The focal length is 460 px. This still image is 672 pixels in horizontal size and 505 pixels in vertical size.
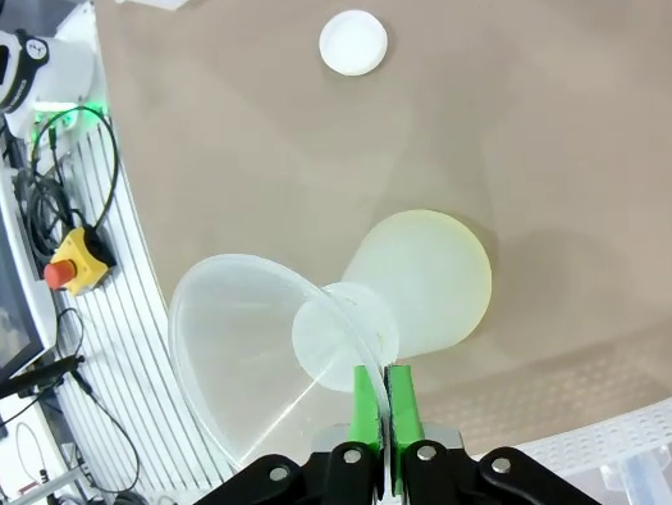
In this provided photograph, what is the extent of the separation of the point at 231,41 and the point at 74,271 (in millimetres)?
421

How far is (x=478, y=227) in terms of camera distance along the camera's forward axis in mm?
330

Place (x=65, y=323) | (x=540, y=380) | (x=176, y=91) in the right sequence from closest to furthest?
(x=540, y=380) < (x=176, y=91) < (x=65, y=323)

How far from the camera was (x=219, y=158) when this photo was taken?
40.5 centimetres

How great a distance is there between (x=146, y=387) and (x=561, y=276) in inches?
24.04

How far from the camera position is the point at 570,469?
25.0cm

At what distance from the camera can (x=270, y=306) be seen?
173mm

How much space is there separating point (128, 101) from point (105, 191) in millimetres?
260

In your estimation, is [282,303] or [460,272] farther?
[460,272]

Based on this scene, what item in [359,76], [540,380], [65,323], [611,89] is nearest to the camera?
[611,89]

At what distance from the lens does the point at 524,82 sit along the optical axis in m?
0.30

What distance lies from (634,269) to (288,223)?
0.27m

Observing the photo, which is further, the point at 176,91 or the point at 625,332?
the point at 176,91

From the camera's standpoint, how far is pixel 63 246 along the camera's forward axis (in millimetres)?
614

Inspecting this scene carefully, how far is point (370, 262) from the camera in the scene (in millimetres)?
356

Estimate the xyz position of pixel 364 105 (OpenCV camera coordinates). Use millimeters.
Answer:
(21, -115, 351)

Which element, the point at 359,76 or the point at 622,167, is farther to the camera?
the point at 359,76

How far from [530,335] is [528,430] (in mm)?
79

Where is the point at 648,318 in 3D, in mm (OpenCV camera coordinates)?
(230, 46, 286)

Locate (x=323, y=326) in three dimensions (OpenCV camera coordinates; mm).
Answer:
(-5, 29, 184)

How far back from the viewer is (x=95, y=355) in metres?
0.71

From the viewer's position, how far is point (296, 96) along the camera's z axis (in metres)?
0.37

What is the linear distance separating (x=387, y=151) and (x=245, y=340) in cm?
22.0
